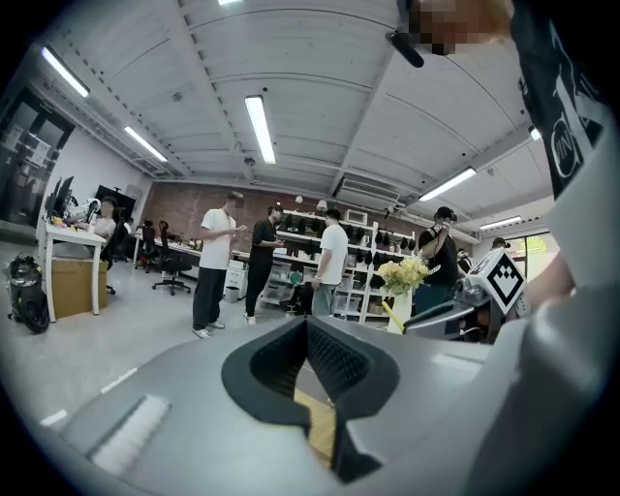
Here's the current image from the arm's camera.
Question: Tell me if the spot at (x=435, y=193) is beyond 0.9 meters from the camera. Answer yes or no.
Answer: yes

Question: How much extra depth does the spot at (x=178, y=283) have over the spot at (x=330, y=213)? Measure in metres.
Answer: 0.47 meters

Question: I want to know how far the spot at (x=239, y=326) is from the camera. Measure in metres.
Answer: 1.66 meters

